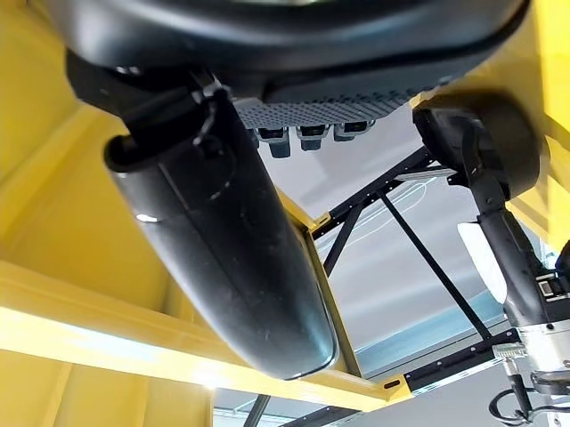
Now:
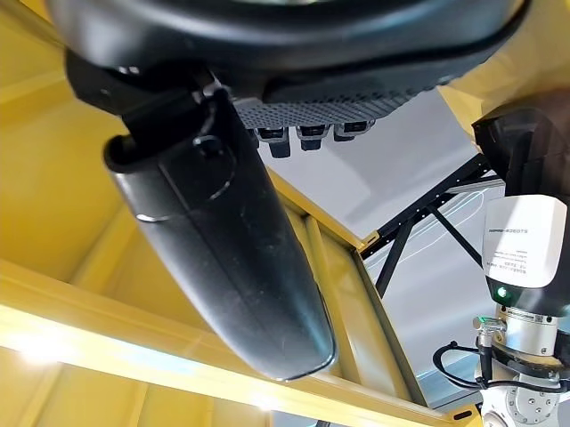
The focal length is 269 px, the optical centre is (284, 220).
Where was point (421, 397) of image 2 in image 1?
[357, 368]
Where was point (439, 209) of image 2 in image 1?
[387, 195]
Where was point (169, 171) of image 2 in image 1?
on the gripper
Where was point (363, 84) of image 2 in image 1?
on the gripper
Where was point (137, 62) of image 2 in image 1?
on the gripper
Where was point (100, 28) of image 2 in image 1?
on the gripper
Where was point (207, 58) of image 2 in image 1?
on the gripper
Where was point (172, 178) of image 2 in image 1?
on the gripper
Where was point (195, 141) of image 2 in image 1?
on the gripper
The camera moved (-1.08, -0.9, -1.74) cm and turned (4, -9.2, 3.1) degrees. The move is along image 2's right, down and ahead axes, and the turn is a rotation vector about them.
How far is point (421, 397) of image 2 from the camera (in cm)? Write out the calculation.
In image 1: (357, 368)
Lens distortion: small
With the camera's turn undone = (357, 368) rotated by (-4, 9.2, -3.1) degrees = (420, 398)
Shift in x = 420 − 421 = -1 px, too small to triangulate
Depth by eye ≈ 40.0 cm
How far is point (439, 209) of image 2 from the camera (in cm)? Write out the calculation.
In image 1: (387, 195)
Lens distortion: small
With the camera's turn undone = (387, 195) rotated by (-4, 9.2, -3.1) degrees = (438, 205)
Shift in y = 205 − 209 = -4 px, too small to triangulate
Depth by eye ≈ 74.3 cm
